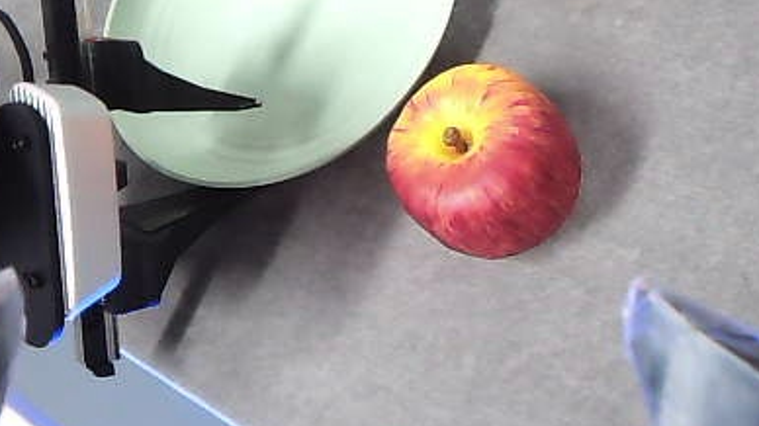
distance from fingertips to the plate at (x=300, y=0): 35 cm
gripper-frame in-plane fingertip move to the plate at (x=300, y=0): 2 cm left, 3 cm down
